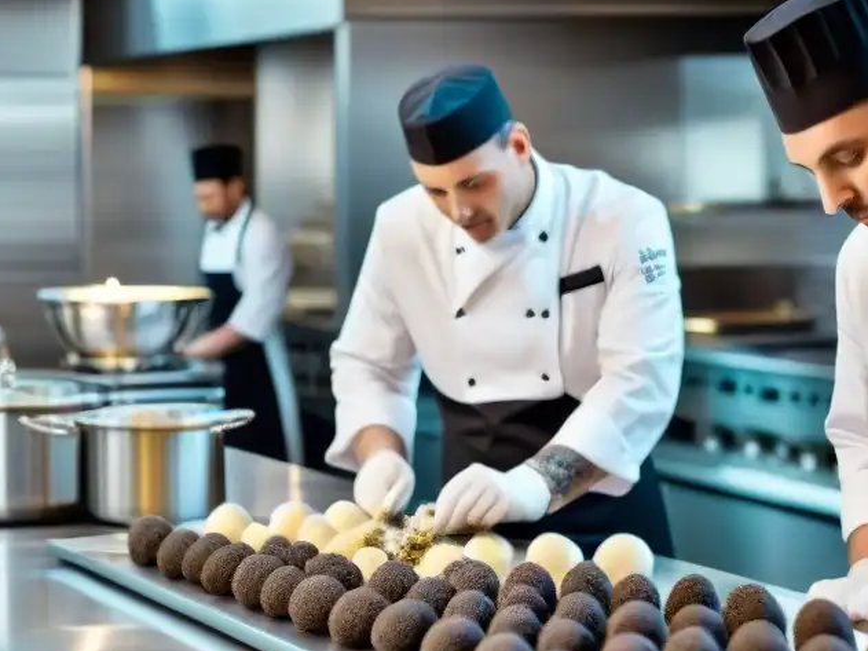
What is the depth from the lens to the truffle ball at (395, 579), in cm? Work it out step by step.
Edge pixels: (408, 563), (380, 595)
Physical span across the line of sight ≈ 4.5 cm
Apparent span = sqrt((408 - 380)^2 + (595 - 563)^2) = 43 px
Focal length ≈ 2000 px
Depth = focal length * physical span / apparent span = 2000 * 4.5 / 43 = 209.3 cm
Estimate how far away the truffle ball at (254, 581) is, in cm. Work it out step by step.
Edge pixels: (272, 555), (244, 606)
Physical span across the line of sight ≈ 6.6 cm
Apparent span = sqrt((272 - 244)^2 + (606 - 555)^2) = 58 px
Depth = focal length * physical span / apparent span = 2000 * 6.6 / 58 = 227.6 cm
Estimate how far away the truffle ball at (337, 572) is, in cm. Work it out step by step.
Edge pixels: (306, 562), (363, 582)
Physical span across the line of sight ≈ 6.7 cm
Apparent span = sqrt((363 - 306)^2 + (582 - 562)^2) = 60 px
Depth = focal length * physical span / apparent span = 2000 * 6.7 / 60 = 223.3 cm
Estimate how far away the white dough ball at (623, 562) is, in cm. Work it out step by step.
Edge pixels: (592, 559), (654, 559)
Physical span across the line of sight ≈ 7.2 cm
Apparent span = 654 - 592 = 62 px
Depth = focal length * physical span / apparent span = 2000 * 7.2 / 62 = 232.3 cm
